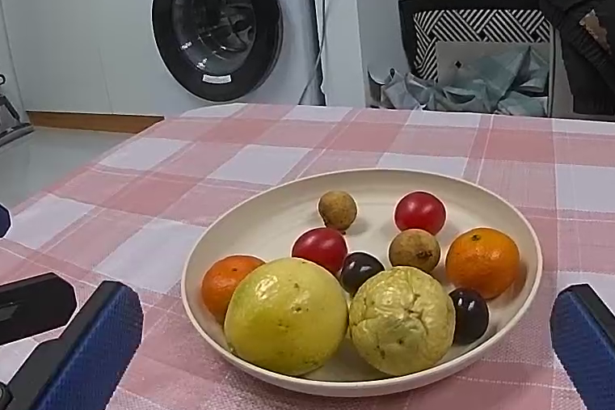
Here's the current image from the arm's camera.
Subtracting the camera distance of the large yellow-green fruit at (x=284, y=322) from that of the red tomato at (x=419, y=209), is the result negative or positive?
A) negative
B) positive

B

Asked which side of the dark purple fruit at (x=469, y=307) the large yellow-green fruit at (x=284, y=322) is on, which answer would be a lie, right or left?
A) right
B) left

A

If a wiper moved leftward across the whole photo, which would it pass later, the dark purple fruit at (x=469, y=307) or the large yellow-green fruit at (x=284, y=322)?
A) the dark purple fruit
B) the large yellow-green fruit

B

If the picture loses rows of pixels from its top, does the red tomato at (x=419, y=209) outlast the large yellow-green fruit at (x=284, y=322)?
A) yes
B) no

B

